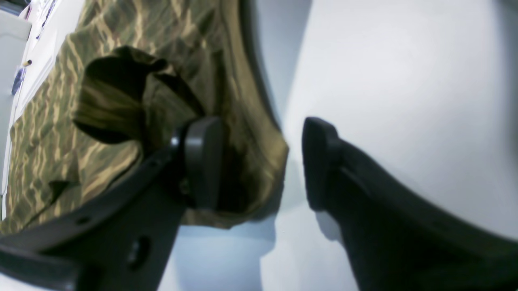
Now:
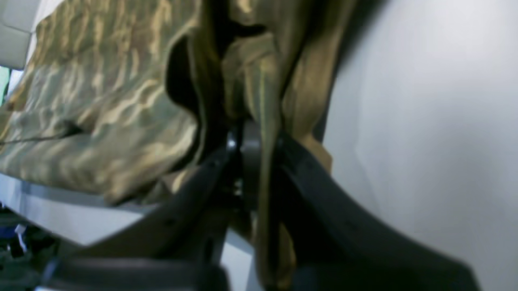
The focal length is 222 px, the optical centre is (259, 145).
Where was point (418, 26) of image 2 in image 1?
[311, 253]
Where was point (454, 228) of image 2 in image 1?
out of view
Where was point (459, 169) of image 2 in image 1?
out of view
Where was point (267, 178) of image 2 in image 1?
moved
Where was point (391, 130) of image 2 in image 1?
out of view
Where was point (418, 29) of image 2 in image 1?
[312, 257]
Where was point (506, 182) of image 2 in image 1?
out of view
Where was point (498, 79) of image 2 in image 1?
out of view
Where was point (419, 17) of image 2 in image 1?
[309, 243]
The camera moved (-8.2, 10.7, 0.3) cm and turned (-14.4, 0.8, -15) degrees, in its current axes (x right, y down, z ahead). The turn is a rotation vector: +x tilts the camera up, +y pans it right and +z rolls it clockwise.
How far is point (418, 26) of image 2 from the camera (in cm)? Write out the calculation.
Match in image 1: (311, 253)
Lens distortion: small
Corrected for the turn = (311, 253) rotated by (14.4, -0.8, 15) degrees = (283, 199)
Disparity in y = 199 - 26 = 173 px
Pixels from centre = 199 - 145 = 54 px
Depth = (focal length * move down - pixels from centre * move ahead) / disparity = (222 * 10.7 - 54 * 0.3) / 173 = (2375.4 - 16.2) / 173 = 2359.2 / 173 = 13.6 cm
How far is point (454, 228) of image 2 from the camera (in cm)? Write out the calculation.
Match in image 1: out of view, so can't triangulate
Depth by eye ≈ 12.0 cm
